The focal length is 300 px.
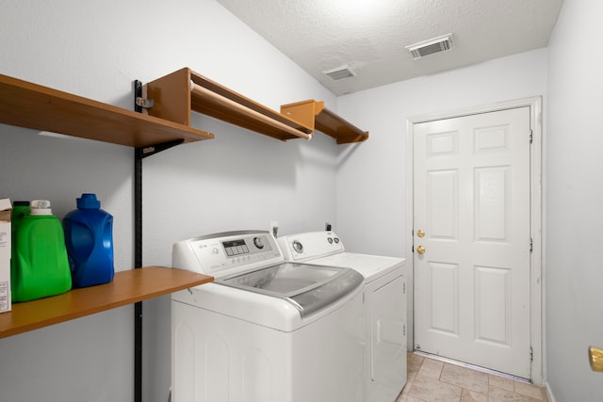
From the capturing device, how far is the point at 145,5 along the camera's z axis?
1387 millimetres

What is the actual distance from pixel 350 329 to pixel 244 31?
1.90 metres

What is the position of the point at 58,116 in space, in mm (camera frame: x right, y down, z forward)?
(-743, -260, 909)

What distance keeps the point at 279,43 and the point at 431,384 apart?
9.09ft

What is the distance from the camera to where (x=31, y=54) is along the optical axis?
103 centimetres

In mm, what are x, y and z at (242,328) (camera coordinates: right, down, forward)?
(-222, 479, 1118)

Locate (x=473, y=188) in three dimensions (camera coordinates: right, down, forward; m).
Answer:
(1.45, -0.10, 2.50)

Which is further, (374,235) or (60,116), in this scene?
(374,235)

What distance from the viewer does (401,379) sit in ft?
6.96

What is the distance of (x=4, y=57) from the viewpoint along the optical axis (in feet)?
3.19

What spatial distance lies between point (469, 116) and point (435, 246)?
1152mm

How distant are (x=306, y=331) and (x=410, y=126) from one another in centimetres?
227

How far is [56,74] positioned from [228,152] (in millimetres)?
889

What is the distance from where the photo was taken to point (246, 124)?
191 cm

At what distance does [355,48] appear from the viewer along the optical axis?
222 cm

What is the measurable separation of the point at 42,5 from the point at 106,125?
1.65ft

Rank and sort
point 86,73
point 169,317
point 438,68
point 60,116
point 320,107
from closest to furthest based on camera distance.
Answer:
1. point 60,116
2. point 86,73
3. point 169,317
4. point 320,107
5. point 438,68

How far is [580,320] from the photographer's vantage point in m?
1.39

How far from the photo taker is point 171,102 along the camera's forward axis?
1.25 metres

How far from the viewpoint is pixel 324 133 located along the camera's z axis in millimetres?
2848

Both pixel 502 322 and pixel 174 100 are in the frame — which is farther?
pixel 502 322

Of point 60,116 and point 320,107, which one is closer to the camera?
point 60,116

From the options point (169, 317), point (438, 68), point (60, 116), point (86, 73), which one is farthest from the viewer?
point (438, 68)
